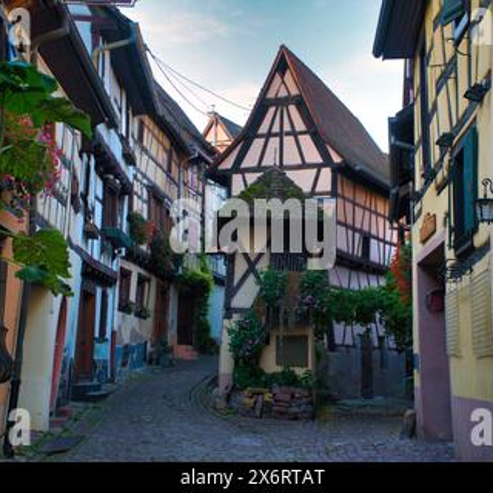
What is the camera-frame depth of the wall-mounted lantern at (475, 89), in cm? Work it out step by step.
Edges: (486, 79), (473, 102)
Physical size across the view ≈ 23.8 cm
Size in pixels = sqrt((486 - 473)^2 + (102 - 79)^2) = 26 px
Focal length ≈ 720 px
Distance = focal length * physical size / size in pixels = 720 * 23.8 / 26 = 659.1 cm
